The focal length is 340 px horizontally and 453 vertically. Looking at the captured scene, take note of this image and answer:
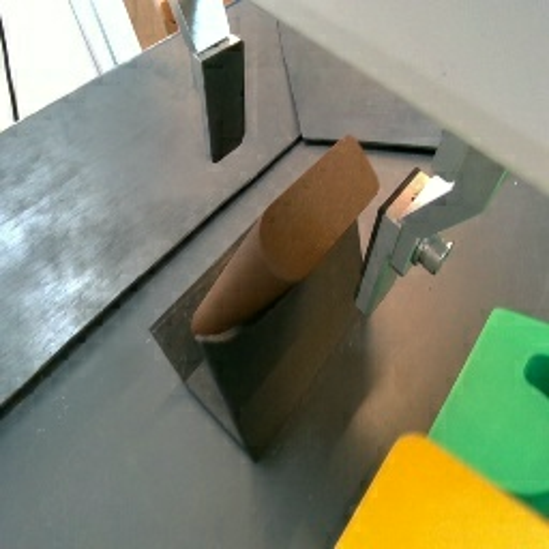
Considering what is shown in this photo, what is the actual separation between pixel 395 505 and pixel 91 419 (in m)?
0.262

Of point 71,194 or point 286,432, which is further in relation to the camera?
point 71,194

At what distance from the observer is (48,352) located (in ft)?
1.035

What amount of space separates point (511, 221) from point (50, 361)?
1.338 feet

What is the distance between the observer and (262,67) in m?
0.496

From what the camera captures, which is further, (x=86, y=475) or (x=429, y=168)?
(x=429, y=168)

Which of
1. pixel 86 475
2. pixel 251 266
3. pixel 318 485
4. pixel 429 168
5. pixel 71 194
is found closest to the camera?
pixel 251 266

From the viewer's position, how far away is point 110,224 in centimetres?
36.7

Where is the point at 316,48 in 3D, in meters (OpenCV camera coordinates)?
(0.066, -0.236, 0.460)

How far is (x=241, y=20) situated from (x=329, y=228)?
0.474 m

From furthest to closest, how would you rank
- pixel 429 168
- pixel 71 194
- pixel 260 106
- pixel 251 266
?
pixel 260 106, pixel 71 194, pixel 429 168, pixel 251 266

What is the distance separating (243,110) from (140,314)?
21.9cm

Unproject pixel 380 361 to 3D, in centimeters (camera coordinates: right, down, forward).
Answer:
(7.0, 4.0, 20.9)

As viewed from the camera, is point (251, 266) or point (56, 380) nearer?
point (251, 266)

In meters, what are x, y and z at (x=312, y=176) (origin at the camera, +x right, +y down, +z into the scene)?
(0.017, -0.030, 0.133)

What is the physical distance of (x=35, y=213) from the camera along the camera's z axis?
0.349 m

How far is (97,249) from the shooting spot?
1.167 feet

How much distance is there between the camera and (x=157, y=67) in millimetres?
440

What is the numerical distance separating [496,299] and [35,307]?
0.388 meters

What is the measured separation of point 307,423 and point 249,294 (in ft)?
0.291

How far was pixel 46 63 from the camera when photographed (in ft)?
1.512

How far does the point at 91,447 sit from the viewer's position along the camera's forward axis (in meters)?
0.243

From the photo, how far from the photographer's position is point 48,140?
0.375m
